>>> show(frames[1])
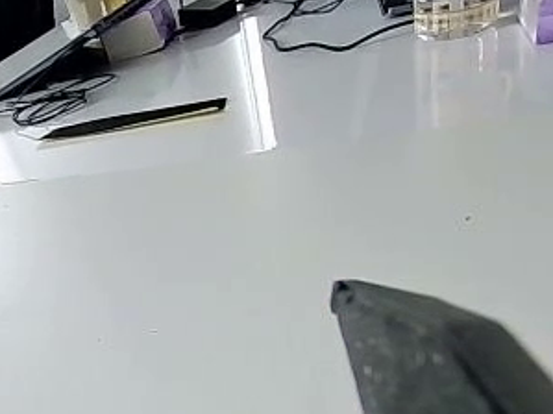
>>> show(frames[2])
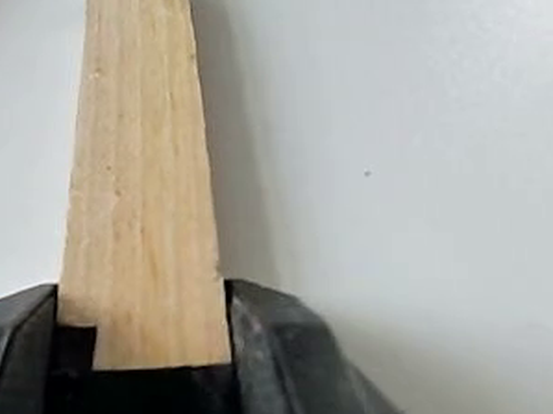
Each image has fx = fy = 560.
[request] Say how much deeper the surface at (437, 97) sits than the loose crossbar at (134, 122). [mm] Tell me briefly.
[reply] Roughly 29 millimeters.
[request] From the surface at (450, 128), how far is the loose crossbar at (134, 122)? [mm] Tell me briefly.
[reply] Around 73 millimeters.
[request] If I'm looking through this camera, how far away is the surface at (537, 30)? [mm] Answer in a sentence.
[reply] The camera is 171 millimeters from the surface at (537, 30).
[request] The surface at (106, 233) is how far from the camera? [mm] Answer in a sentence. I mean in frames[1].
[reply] Its depth is about 395 millimeters.
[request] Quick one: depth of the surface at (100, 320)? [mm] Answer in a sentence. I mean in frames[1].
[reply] It's 304 millimeters away.
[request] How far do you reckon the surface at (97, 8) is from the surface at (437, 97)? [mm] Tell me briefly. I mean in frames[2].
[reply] Around 89 millimeters, point to point.
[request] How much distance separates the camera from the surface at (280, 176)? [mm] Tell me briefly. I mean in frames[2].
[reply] Close to 128 millimeters.
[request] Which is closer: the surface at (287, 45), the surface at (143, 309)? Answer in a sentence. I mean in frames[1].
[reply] It's the surface at (143, 309).
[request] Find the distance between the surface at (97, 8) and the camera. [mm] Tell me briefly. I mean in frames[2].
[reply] Estimated at 148 millimeters.
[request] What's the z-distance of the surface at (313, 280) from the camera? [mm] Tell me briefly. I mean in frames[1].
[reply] Maybe 308 millimeters.
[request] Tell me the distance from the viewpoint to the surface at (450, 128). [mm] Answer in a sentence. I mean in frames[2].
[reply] The surface at (450, 128) sits about 143 millimeters away.
